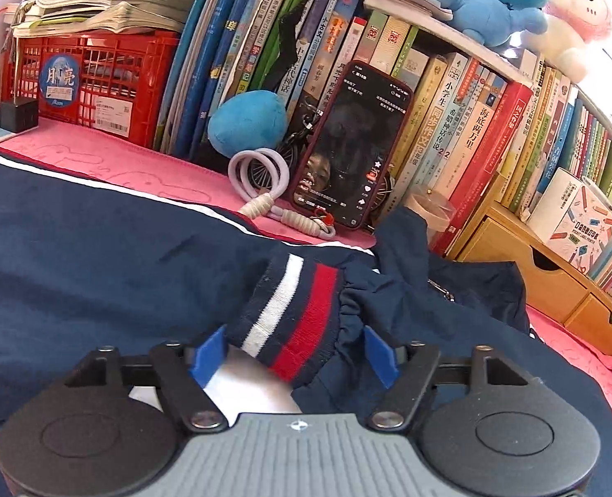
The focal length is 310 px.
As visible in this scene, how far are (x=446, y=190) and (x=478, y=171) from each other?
47mm

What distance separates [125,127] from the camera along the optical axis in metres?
0.287

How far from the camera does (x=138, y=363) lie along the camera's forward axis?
0.081 m

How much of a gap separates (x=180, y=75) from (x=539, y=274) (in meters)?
0.482

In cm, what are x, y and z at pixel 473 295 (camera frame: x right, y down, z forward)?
(16.8, 4.6, 27.4)

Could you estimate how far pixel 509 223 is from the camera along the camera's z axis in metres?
0.301

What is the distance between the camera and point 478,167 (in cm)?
28.8

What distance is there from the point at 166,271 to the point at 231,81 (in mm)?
205

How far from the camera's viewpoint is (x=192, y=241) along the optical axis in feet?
0.612

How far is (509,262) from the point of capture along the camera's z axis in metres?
0.282

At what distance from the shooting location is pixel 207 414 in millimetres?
60

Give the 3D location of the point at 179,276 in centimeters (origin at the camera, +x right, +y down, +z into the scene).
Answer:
(-7.3, 1.6, 16.7)

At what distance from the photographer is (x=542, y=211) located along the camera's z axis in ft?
1.009

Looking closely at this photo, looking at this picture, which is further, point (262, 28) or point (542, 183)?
point (542, 183)

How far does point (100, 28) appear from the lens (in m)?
0.162

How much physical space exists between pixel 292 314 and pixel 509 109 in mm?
296

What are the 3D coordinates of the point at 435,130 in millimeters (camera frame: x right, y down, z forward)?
(143, -130, 303)

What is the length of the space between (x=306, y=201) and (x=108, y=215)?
6.80 inches

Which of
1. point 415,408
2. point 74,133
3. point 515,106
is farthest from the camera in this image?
point 74,133

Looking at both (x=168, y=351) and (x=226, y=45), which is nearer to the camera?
(x=168, y=351)

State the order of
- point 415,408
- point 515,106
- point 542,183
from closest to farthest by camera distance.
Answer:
point 415,408, point 515,106, point 542,183

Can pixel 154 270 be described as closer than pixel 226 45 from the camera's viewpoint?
Yes

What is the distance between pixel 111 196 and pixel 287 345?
6.61 inches
